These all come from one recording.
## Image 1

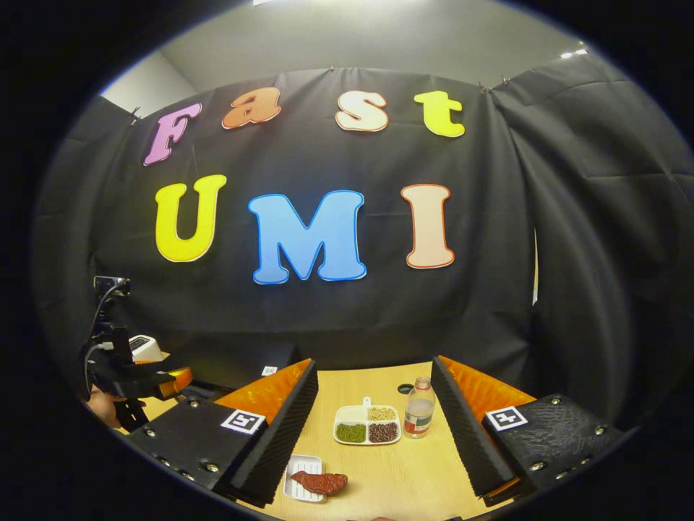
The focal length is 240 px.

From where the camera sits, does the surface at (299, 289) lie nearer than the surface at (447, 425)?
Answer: Nope
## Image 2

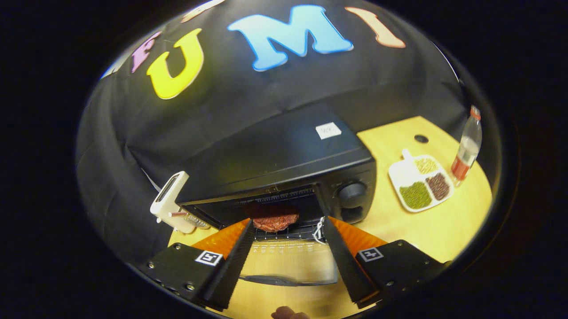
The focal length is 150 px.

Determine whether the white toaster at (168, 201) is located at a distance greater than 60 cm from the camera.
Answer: Nope
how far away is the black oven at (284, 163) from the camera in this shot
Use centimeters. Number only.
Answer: 17.9
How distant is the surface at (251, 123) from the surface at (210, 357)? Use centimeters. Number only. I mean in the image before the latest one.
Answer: 83.5
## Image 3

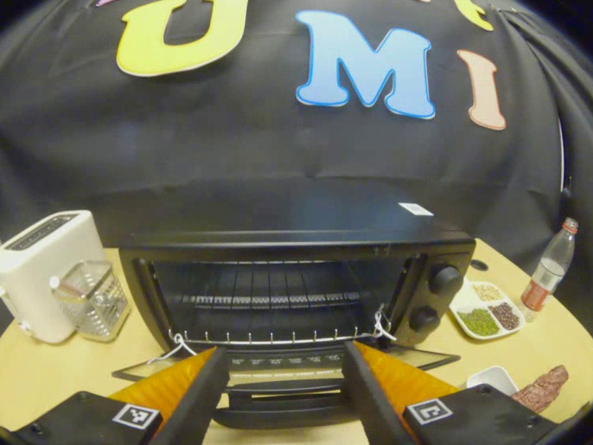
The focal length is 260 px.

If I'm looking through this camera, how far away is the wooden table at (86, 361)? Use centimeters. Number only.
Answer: 21.7
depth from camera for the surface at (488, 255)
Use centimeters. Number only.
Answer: 54.6
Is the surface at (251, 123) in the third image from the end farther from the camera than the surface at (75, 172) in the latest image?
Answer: Yep
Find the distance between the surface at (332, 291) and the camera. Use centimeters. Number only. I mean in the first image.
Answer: 69.1
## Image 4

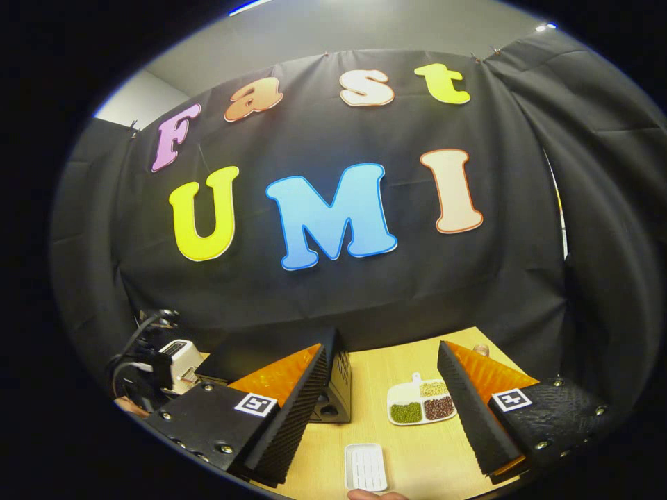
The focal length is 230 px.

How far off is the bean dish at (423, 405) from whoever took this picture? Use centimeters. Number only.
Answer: 34.7
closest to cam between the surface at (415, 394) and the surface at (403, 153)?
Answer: surface at (415, 394)
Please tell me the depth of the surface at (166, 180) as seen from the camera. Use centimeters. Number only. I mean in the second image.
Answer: 47.8
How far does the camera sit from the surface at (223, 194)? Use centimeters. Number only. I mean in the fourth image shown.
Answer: 64.9
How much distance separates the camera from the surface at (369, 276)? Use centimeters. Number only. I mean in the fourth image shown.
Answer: 63.7
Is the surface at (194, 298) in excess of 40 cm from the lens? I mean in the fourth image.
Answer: Yep
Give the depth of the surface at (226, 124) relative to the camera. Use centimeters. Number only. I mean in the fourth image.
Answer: 62.1
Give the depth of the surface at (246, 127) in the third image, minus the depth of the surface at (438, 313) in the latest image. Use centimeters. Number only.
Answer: -14.5
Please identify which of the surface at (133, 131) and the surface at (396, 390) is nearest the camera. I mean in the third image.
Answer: surface at (396, 390)
